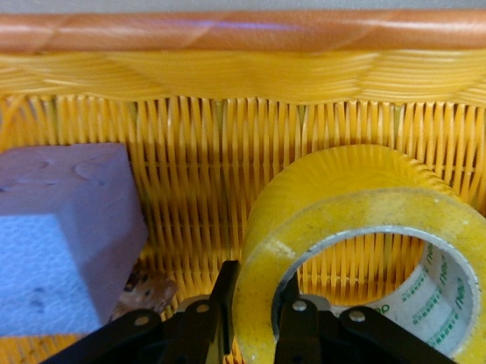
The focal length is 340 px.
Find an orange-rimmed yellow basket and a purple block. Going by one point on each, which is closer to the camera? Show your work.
Orange-rimmed yellow basket: pixel (281, 32), depth: about 9.2 cm
Purple block: pixel (60, 233), depth: about 11.8 cm
Comparison: 9.2 < 11.8
Closer to the camera: orange-rimmed yellow basket
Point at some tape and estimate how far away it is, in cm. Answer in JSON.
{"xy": [377, 206], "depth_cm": 10.9}
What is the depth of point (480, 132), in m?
0.17
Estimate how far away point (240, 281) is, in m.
0.12
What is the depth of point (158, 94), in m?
0.15
